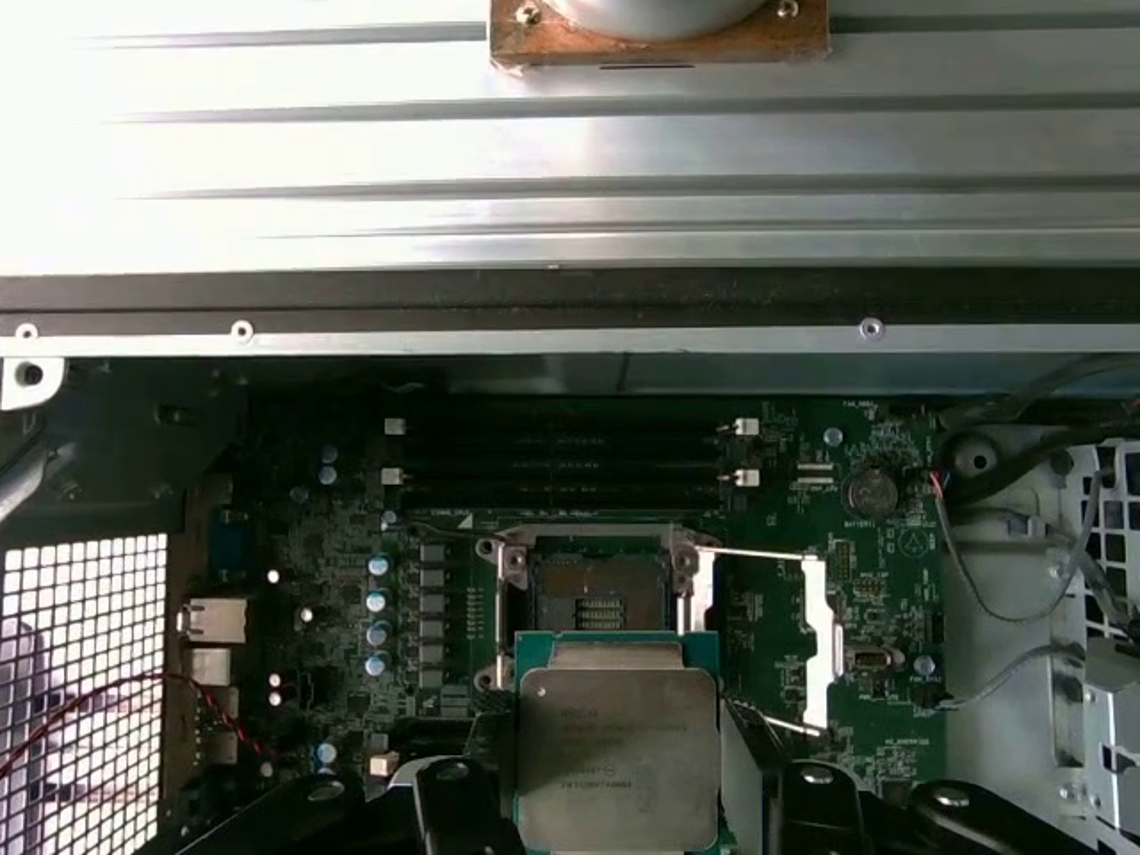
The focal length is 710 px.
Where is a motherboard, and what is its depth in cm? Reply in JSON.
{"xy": [401, 533], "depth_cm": 30.1}
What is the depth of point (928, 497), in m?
0.295
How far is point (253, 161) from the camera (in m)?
0.337
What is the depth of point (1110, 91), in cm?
32.3
